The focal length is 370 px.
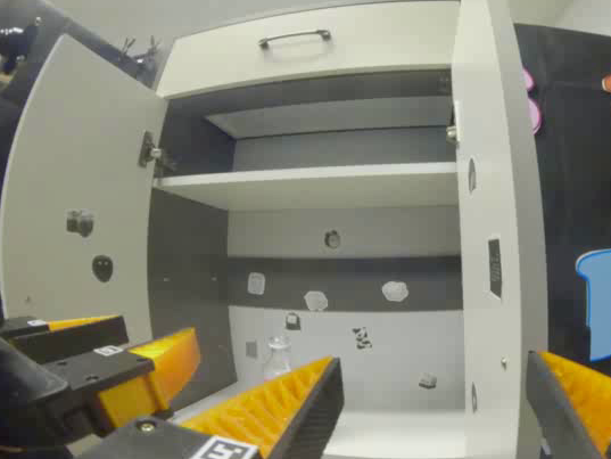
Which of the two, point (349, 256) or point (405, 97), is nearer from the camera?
point (405, 97)

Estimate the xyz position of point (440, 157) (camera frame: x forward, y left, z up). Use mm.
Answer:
(666, -262, 161)

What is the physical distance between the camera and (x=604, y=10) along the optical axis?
97.7 centimetres

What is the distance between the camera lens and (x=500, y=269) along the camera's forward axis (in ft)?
0.62

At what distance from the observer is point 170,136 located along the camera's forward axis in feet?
1.97

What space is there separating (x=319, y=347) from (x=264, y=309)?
14.9 cm

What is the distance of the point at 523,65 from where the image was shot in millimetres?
672

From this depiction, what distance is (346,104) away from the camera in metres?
0.59

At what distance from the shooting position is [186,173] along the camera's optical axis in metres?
0.66

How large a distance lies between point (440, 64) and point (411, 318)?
541 mm

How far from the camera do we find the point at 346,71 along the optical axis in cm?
46.6

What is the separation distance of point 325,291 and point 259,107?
424mm

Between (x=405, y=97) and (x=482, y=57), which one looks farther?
(x=405, y=97)

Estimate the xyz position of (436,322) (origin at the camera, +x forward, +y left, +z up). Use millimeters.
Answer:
(683, -254, -219)

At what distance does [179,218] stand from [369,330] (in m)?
0.45

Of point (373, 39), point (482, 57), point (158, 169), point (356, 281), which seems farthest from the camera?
point (356, 281)

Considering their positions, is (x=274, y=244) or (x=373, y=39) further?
(x=274, y=244)

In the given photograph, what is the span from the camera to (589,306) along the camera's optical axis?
1.977 feet

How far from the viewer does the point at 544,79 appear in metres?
0.65

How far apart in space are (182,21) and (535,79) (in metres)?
2.04

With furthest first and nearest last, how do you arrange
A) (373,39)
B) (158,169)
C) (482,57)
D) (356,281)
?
(356,281)
(158,169)
(373,39)
(482,57)

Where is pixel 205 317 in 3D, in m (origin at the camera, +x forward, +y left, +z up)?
(0.709, 0.212, -0.196)

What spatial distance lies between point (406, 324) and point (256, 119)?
547 mm
